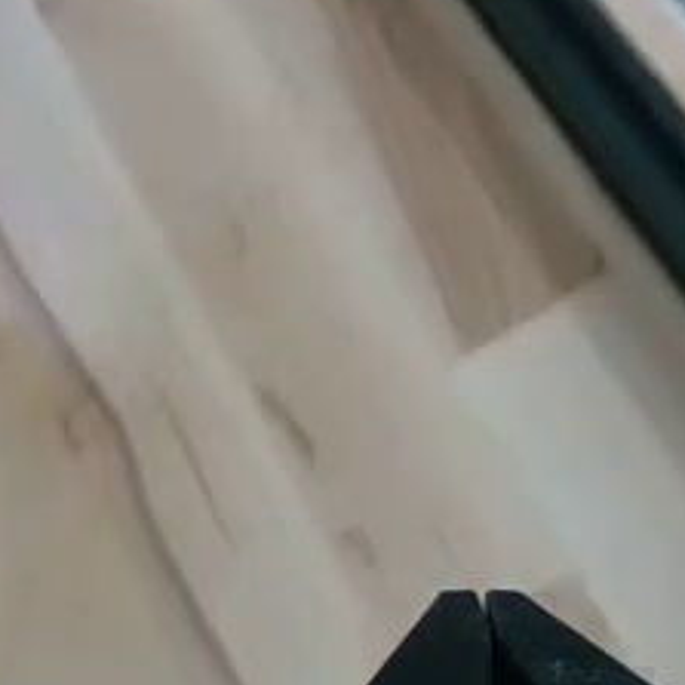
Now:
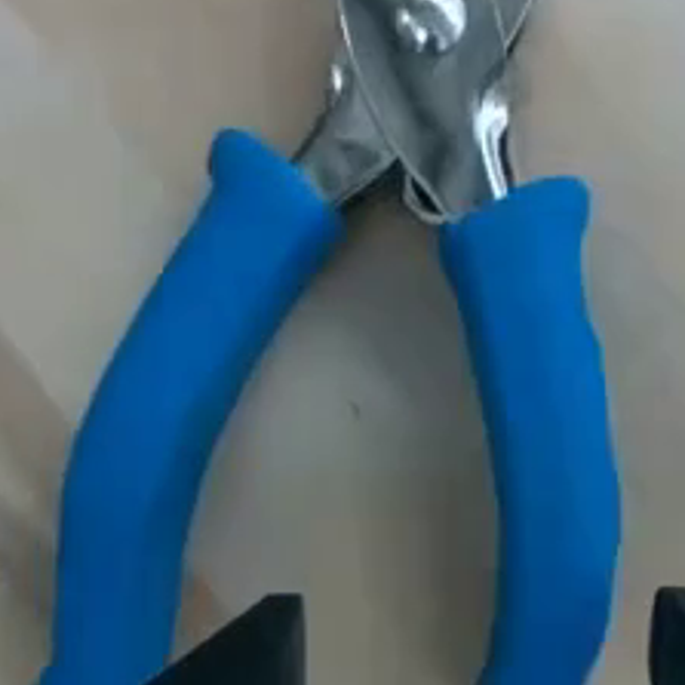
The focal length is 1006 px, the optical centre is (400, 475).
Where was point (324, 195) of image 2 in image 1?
out of view
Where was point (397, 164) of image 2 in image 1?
out of view
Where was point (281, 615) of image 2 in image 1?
on the gripper
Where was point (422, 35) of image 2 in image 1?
out of view
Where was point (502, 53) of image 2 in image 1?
out of view
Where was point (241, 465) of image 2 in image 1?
out of view
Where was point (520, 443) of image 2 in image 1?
out of view
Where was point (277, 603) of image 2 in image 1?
on the gripper
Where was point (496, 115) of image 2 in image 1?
out of view
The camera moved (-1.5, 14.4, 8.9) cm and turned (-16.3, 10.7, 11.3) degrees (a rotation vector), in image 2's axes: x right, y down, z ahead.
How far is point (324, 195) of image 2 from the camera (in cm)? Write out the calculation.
In image 1: out of view, so can't triangulate
Estimated depth ≈ 11.9 cm
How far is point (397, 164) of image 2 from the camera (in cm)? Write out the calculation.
In image 1: out of view, so can't triangulate
Estimated depth ≈ 11.9 cm
